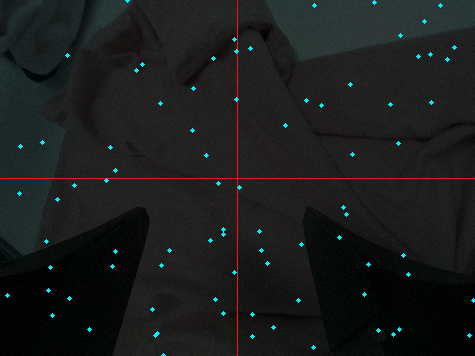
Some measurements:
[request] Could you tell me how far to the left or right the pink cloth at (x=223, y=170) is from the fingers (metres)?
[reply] Should be 0.005m to the left.
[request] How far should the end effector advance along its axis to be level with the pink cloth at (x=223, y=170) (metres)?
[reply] About 0.073m along the axis.
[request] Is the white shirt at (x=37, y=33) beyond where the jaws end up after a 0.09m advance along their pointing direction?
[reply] Yes
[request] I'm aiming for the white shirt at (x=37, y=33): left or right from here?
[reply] Left, that's it.
